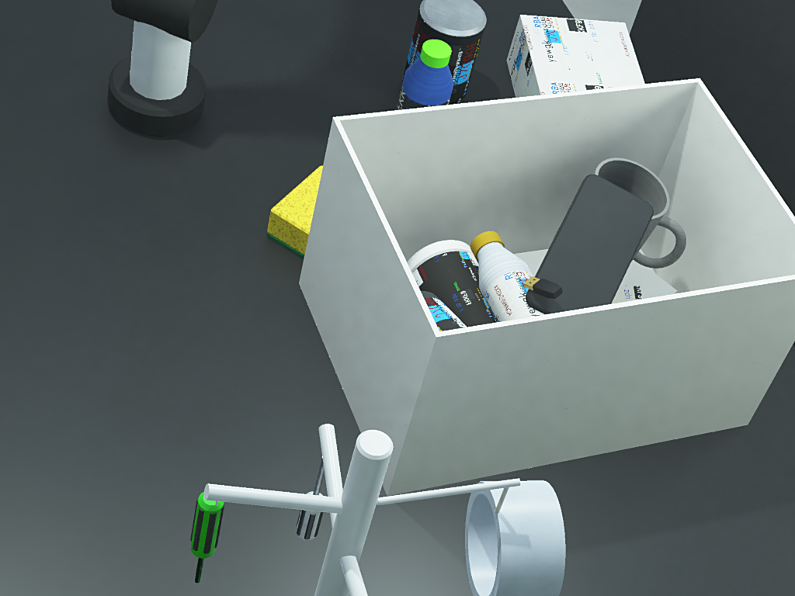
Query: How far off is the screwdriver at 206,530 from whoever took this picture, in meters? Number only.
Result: 1.11
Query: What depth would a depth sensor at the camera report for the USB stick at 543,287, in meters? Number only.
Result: 1.43
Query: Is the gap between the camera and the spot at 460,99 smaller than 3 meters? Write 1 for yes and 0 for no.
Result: 1
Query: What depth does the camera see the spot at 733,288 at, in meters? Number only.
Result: 1.38
